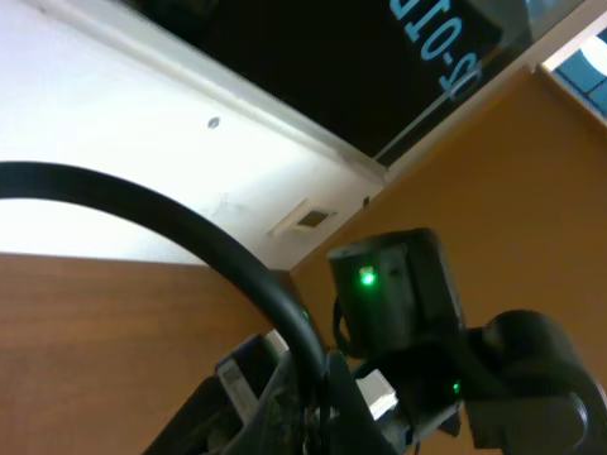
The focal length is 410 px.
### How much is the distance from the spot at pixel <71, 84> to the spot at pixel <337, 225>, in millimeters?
734 millimeters

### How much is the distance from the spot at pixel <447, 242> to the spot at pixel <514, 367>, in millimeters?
750 millimeters

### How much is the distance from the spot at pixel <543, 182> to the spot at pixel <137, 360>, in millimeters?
833 millimeters

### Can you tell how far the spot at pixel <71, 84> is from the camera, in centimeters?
44.9 centimeters

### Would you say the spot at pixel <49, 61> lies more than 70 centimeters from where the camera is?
No

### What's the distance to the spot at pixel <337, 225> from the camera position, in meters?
1.082 meters

